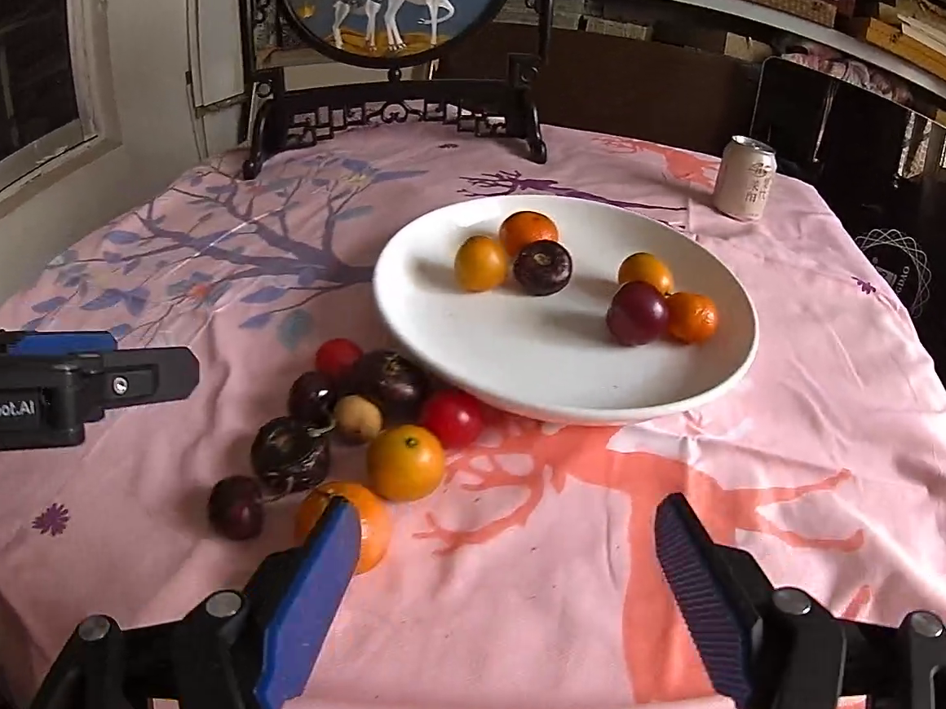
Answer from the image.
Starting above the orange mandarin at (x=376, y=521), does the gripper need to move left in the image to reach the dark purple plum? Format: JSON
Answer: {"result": "no"}
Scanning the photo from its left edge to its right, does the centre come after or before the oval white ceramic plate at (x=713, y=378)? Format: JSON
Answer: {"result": "before"}
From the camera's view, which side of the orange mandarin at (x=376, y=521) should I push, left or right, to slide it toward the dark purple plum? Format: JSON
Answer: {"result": "left"}
